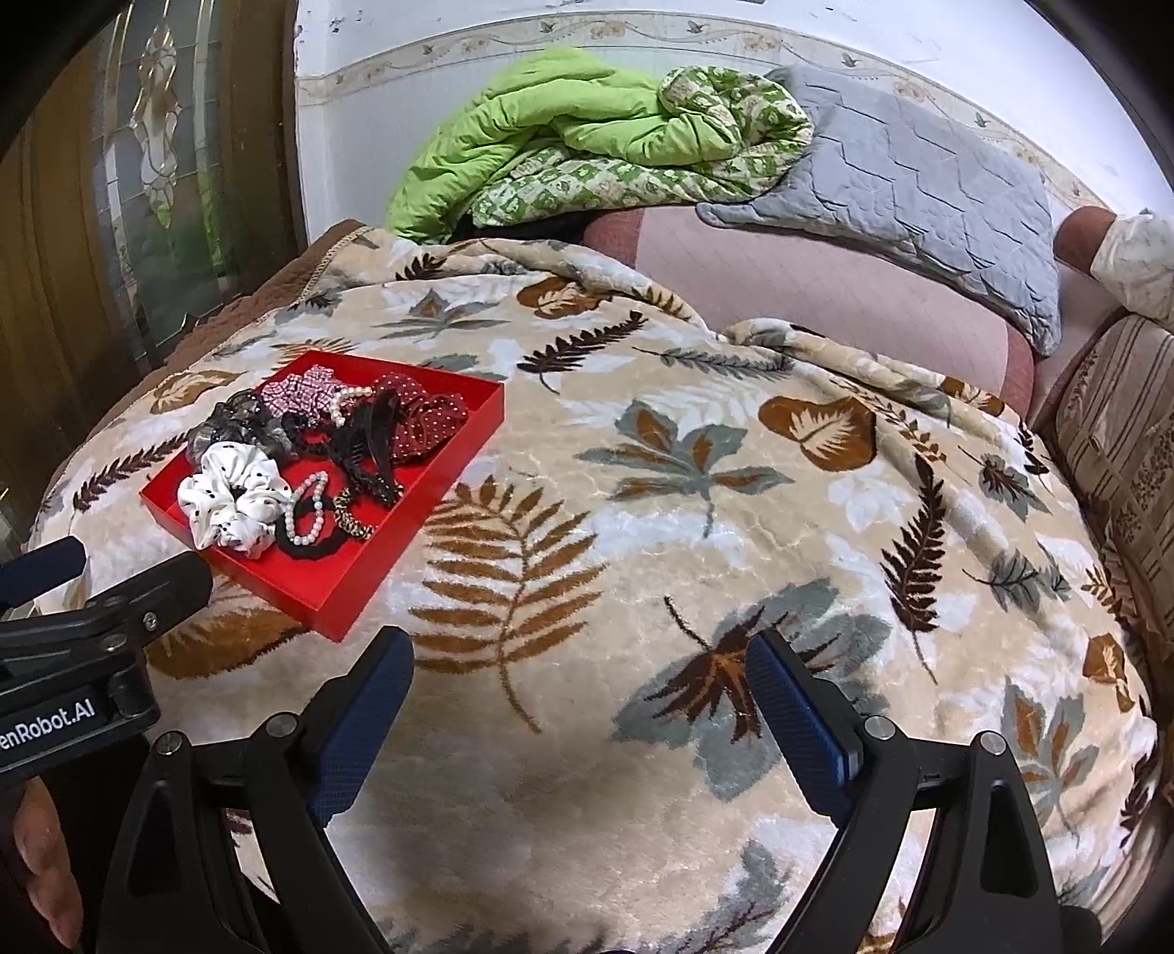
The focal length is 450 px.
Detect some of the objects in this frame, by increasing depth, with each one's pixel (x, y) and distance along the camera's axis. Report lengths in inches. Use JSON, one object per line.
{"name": "red tray", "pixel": [326, 595], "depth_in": 9.3}
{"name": "white scrunchie", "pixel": [237, 497], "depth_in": 9.4}
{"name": "leopard print hair tie", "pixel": [342, 500], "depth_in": 10.6}
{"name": "black hair tie", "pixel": [297, 426], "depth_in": 12.2}
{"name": "red polka dot scrunchie", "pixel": [425, 421], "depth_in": 12.8}
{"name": "pearl bracelet", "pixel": [343, 395], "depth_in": 14.1}

